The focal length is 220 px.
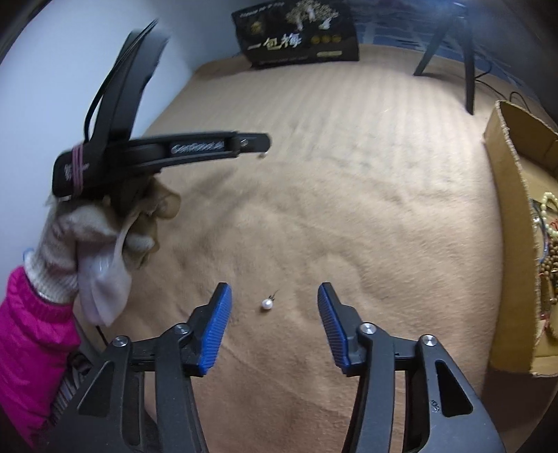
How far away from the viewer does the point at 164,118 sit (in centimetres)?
42.1

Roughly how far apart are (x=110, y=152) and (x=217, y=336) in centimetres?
10.8

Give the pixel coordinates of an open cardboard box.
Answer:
(507, 195)

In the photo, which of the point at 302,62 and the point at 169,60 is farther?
the point at 169,60

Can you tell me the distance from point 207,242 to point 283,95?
9.89 inches

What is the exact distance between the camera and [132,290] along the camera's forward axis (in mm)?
226

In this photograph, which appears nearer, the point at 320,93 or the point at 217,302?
the point at 217,302

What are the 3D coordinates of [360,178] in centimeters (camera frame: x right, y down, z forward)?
(7.6, -4.5, 18.9)

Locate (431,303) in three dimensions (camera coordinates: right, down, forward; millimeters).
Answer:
(115, 57, 124)

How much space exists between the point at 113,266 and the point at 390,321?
0.204 m

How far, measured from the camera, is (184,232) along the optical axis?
232 millimetres

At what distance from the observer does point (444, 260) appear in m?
0.133

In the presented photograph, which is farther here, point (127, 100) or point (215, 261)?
point (215, 261)

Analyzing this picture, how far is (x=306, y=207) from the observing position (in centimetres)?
19.4

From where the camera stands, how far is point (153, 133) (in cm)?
40.2

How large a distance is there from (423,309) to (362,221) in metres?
0.088

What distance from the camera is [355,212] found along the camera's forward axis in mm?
177

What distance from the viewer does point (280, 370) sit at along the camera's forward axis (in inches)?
5.49
